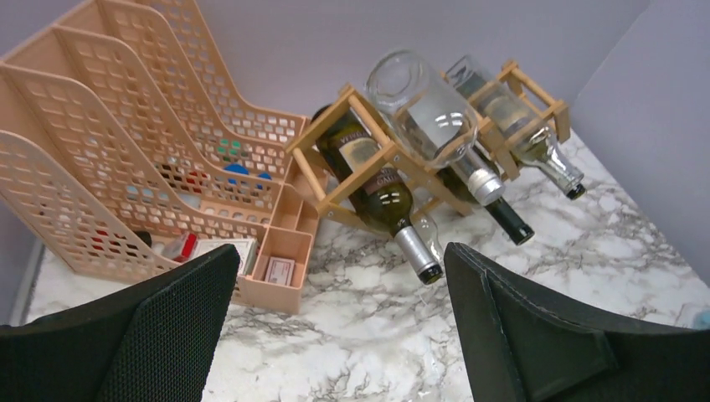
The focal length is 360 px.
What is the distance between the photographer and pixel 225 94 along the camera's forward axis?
0.622 meters

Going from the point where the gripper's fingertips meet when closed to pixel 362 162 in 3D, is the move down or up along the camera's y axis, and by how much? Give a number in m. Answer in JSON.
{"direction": "up", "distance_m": 0.074}

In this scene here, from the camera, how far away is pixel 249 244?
486mm

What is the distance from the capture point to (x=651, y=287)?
65.6cm

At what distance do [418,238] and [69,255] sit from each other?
0.445 meters

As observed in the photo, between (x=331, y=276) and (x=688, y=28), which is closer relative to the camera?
(x=331, y=276)

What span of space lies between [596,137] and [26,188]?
1.105 m

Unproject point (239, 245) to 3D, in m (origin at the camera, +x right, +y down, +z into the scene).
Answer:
(-0.161, 0.055, 0.489)

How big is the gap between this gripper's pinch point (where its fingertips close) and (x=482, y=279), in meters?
0.060

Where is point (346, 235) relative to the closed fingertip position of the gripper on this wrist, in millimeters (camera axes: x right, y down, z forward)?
(-14, 33, 467)

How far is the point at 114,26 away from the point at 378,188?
401 millimetres

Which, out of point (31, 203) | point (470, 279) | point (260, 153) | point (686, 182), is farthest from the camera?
point (686, 182)

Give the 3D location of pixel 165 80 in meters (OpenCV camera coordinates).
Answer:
(-0.287, -0.185, 0.536)

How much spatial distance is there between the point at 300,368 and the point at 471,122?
15.07 inches

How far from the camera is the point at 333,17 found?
2.034 ft

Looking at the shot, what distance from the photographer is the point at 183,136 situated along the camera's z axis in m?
0.498

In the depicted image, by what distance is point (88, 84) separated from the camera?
44.2cm

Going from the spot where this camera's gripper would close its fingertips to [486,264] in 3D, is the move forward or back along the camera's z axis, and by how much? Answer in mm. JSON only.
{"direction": "back", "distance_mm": 34}

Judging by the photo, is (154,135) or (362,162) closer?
(362,162)

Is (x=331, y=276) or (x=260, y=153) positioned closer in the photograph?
(x=331, y=276)

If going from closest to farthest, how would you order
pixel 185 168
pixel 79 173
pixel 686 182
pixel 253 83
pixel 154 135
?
pixel 79 173 → pixel 154 135 → pixel 185 168 → pixel 253 83 → pixel 686 182

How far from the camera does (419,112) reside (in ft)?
1.481

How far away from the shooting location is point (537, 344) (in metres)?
0.077

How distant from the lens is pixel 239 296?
1.622ft

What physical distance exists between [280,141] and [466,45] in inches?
16.79

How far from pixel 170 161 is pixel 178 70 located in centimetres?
13.5

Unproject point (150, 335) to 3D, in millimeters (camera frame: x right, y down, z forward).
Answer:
(-49, 31, 84)
